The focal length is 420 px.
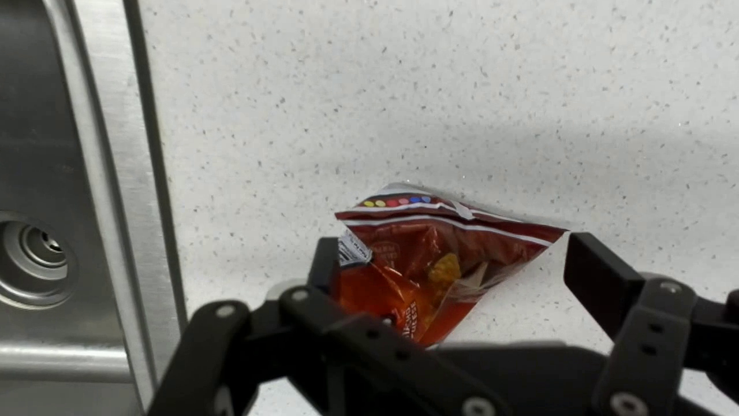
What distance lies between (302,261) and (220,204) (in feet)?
0.21

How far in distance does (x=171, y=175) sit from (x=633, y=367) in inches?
10.12

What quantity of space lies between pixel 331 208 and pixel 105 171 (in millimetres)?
141

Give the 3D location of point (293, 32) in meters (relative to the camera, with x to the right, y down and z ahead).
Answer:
(-0.043, -0.093, 0.230)

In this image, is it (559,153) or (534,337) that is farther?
(534,337)

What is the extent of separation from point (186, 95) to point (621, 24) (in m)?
0.25

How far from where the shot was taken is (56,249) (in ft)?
1.53

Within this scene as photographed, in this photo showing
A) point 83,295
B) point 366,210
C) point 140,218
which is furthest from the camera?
point 83,295

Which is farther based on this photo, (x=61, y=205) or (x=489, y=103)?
(x=61, y=205)

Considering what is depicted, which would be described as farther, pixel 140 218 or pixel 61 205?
pixel 61 205

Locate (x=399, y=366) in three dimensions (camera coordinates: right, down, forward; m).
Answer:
(0.005, 0.031, 0.080)

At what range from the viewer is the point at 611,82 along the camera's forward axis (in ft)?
0.79

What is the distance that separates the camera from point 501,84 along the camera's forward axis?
24.1 cm

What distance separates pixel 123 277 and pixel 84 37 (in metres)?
0.15

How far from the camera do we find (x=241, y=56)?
0.23 meters

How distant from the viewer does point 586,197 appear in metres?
0.27

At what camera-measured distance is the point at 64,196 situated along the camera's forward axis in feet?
1.34

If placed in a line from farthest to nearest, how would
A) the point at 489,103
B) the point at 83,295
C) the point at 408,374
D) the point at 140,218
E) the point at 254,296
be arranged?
the point at 83,295 > the point at 254,296 > the point at 140,218 > the point at 489,103 > the point at 408,374

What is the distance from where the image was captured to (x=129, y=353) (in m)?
0.32

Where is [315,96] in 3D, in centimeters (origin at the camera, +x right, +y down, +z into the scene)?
(-3.3, -6.2, 24.3)

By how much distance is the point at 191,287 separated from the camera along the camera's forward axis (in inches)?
11.57

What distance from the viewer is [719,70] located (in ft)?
0.79

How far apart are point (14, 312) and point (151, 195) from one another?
34.5cm
